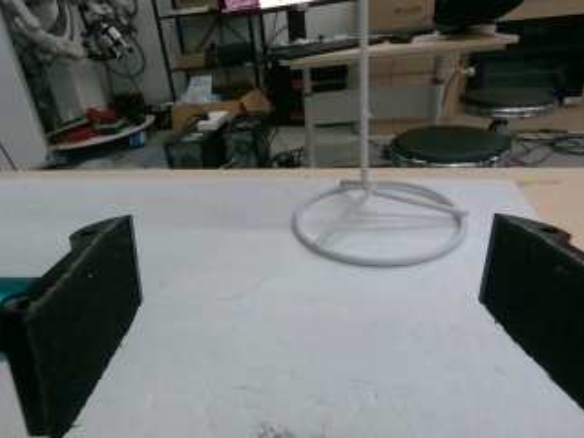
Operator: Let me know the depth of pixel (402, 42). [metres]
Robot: 1.444 m
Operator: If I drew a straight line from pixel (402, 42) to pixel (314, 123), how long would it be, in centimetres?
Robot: 53.8 cm
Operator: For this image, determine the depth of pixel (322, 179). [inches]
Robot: 16.2 in
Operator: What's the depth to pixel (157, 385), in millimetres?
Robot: 198 mm
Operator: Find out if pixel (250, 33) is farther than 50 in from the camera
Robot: yes
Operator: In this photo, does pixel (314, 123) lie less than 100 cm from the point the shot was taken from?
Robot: no
